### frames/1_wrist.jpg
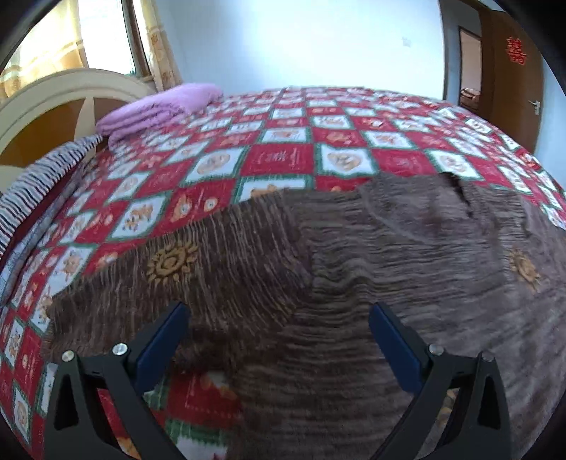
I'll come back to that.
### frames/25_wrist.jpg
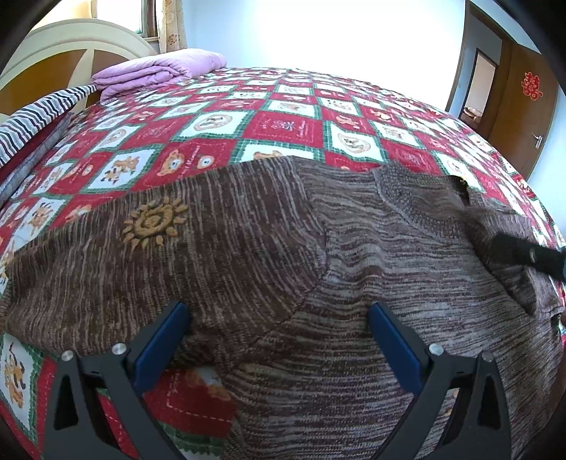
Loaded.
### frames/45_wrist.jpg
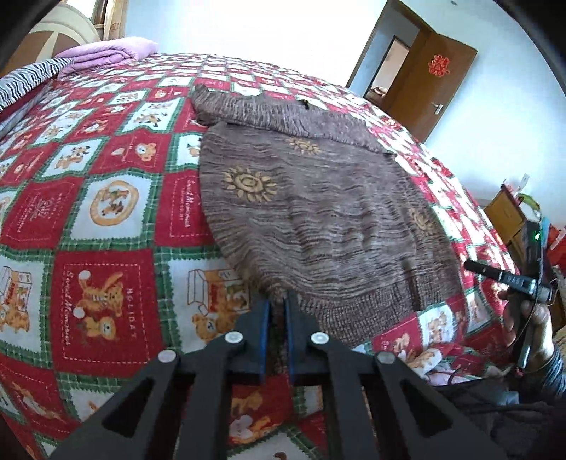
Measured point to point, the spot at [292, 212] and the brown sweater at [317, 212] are 3 cm apart.
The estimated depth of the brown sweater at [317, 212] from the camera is 20 cm.
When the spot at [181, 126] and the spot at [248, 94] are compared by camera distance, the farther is the spot at [248, 94].
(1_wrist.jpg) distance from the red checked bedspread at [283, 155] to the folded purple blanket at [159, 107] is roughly 66 cm
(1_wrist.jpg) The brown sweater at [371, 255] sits 15 cm from the camera.
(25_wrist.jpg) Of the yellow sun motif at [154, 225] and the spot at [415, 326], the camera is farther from the yellow sun motif at [154, 225].
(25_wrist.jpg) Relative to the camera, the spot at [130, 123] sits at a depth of 27 cm.
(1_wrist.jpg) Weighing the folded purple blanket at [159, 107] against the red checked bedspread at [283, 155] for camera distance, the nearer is the red checked bedspread.
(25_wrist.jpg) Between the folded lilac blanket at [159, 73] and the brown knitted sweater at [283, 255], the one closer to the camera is the brown knitted sweater.
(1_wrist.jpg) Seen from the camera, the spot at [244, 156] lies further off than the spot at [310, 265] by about 14 cm.
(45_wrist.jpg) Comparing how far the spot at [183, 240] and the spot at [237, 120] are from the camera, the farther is the spot at [237, 120].
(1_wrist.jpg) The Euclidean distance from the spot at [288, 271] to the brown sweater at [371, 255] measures 6 cm.
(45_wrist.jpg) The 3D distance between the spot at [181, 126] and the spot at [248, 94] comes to 26 cm.
